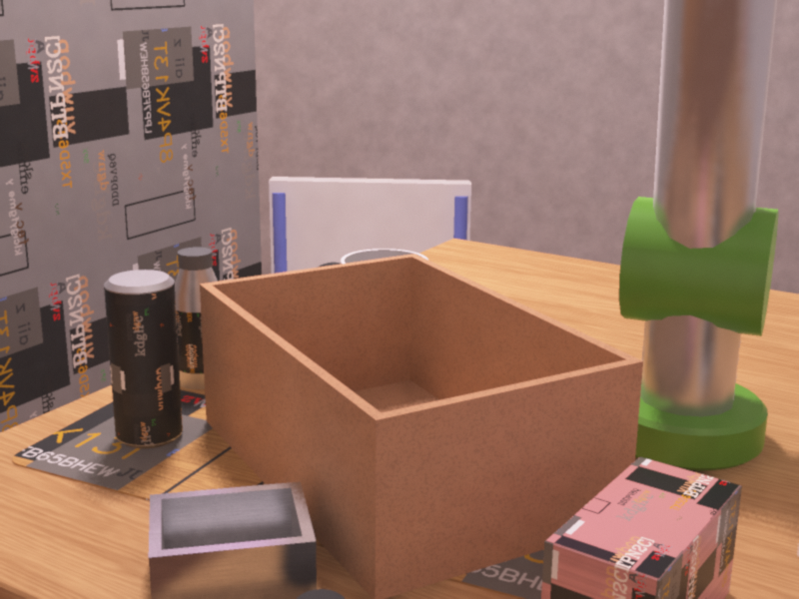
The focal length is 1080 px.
(1) Depth estimate for the tray @ (x=232, y=562), please. Measure in inches.
Solution: 24.9 inches
(2) Could you check if point (x=429, y=228) is closer to the camera than 130 inches?
Solution: Yes
(3) Quick one: depth of the can @ (x=144, y=357) (inches)?
Solution: 32.4 inches
(4) distance camera point (x=642, y=405)
Measure in inches.
Solution: 33.6 inches
(5) I want to know how far point (x=656, y=205) is from the camera. Measure in inches.
Solution: 31.9 inches
